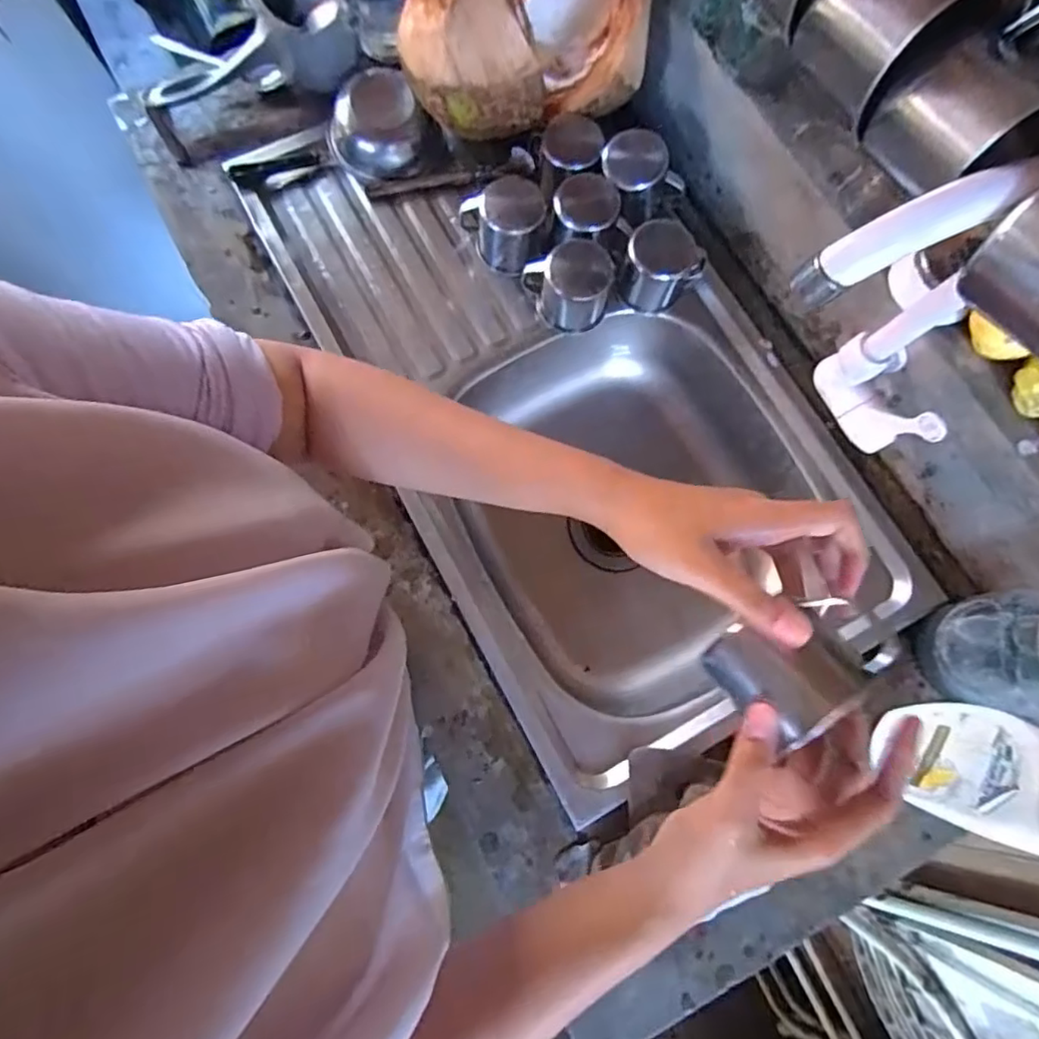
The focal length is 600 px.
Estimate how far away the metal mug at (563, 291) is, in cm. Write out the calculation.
Edges: (570, 238), (570, 333)
Real size ≈ 9.5 cm
Apparent size = 333 − 238 = 95 px
Distance = focal length × real size / apparent size = 600 × 9.5 / 95 = 60.0 cm
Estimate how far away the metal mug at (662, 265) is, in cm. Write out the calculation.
Edges: (660, 218), (660, 311)
Real size ≈ 9.5 cm
Apparent size = 311 − 218 = 93 px
Distance = focal length × real size / apparent size = 600 × 9.5 / 93 = 61.3 cm
